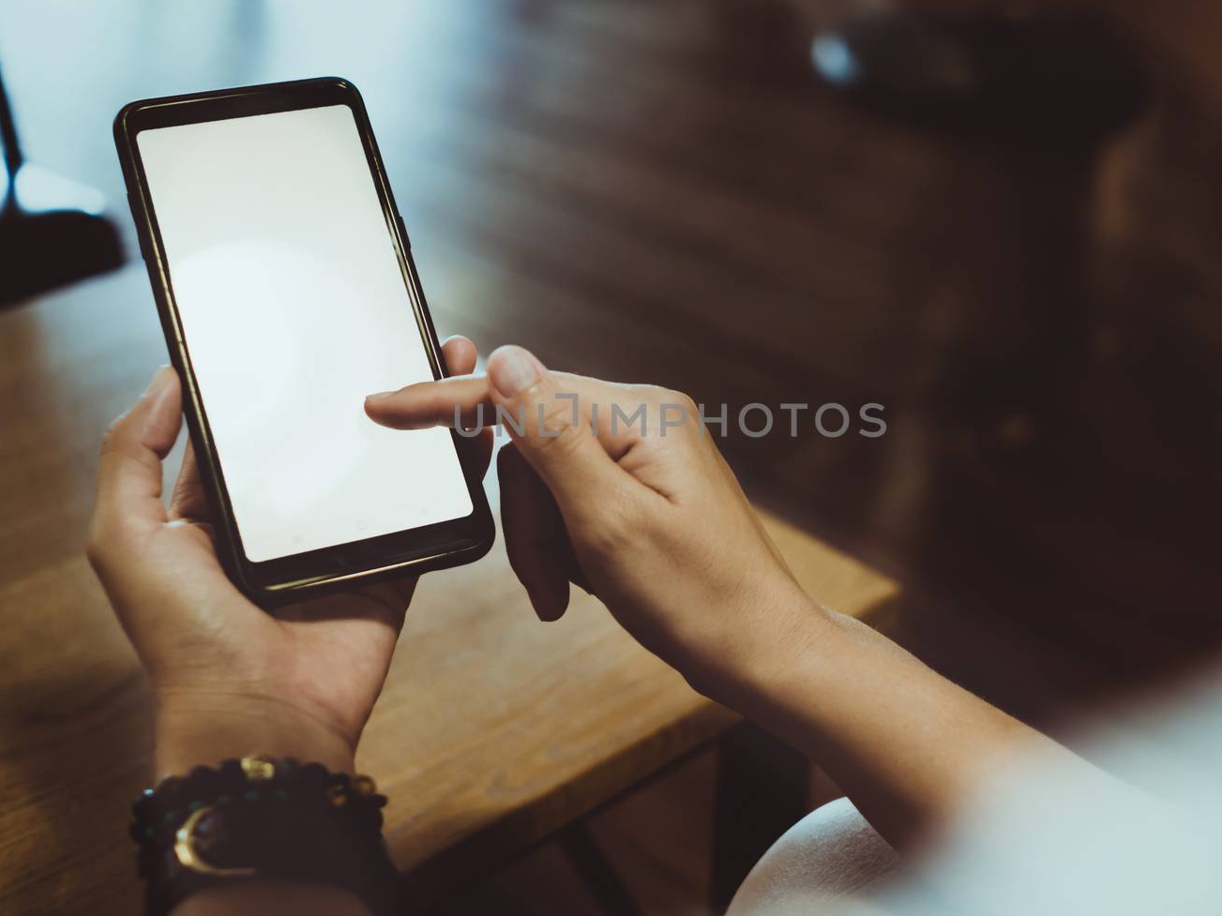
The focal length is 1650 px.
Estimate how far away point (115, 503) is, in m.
0.448
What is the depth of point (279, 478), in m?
0.463
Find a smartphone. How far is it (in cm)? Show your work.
Location: (295, 335)
Opposite edges: (223, 91), (371, 582)
Size in the image = sqrt((371 - 223)^2 + (582 - 91)^2) = 513 px
Real size ≈ 14.8 cm
Depth = focal length * real size / size in the image = 1650 * 14.8 / 513 = 47.6 cm
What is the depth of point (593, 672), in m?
0.523
